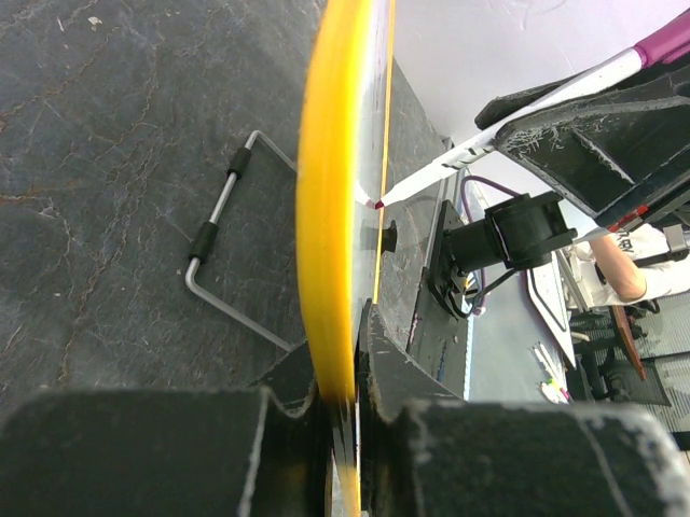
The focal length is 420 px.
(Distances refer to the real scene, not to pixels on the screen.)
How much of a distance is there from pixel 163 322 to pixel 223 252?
0.063 metres

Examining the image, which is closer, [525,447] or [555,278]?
[525,447]

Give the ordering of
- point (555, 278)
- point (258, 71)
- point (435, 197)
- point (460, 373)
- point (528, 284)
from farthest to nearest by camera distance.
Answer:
point (555, 278) → point (528, 284) → point (435, 197) → point (460, 373) → point (258, 71)

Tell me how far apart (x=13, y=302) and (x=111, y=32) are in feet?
0.568

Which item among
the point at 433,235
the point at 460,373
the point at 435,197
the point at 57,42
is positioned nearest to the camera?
the point at 57,42

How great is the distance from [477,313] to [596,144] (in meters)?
0.443

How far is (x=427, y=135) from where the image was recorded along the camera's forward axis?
69.4 centimetres

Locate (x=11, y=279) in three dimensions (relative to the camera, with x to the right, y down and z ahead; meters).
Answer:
(-0.141, 0.008, 0.173)

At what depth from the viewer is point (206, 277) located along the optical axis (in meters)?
0.253

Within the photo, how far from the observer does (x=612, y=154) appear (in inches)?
7.74

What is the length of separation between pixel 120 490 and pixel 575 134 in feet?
0.676

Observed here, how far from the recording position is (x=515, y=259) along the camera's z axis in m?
0.506

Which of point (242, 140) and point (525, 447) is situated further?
point (242, 140)

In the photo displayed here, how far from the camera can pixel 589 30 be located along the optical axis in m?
0.626

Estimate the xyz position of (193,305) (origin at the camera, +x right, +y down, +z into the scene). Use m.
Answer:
(-0.090, 0.026, 0.239)

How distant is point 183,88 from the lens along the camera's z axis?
0.284 metres

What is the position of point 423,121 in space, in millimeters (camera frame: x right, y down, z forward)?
(119, -230, 702)

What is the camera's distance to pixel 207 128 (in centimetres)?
29.1

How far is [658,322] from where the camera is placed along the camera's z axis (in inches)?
105.73

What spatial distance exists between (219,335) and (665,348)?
3.183 meters

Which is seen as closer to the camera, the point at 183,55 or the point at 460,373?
the point at 183,55

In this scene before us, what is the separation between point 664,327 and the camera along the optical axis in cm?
266.0

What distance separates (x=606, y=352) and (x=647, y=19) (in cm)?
268.1
